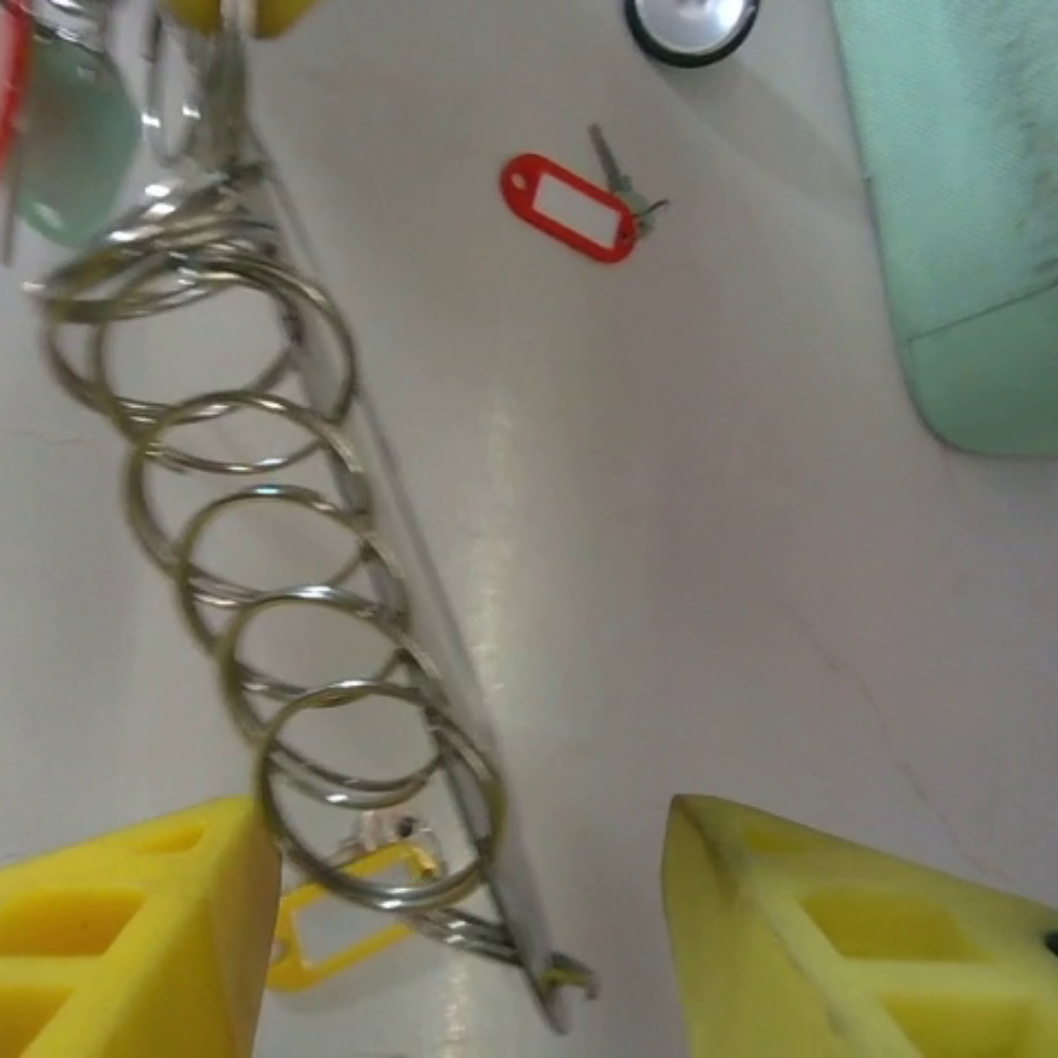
If a marble started at the red tag at pixel <7, 65> and rolled straight toward the left edge of the photo, would it cross the photo's centre line?
No
If the image's left-right axis were kept as is, which side of the red-tagged key at pixel <545, 197> would the red tag at pixel <7, 65> be on: right or left?
Left
